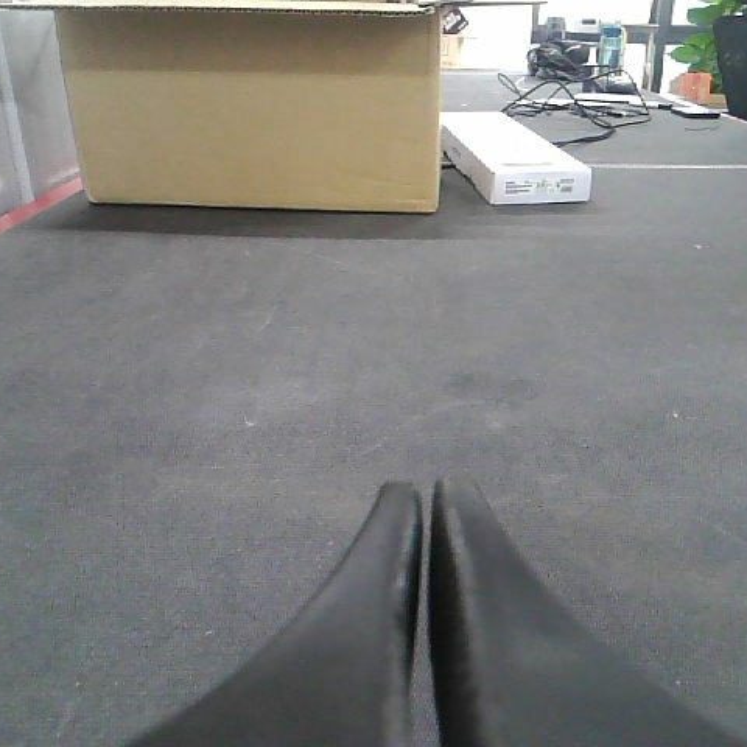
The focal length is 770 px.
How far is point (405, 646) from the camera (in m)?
0.078
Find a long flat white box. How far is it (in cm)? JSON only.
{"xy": [514, 154], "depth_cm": 113.9}
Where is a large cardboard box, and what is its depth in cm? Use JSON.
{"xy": [254, 108], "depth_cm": 94.2}
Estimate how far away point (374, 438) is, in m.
0.480
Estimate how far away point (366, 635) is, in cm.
7.5
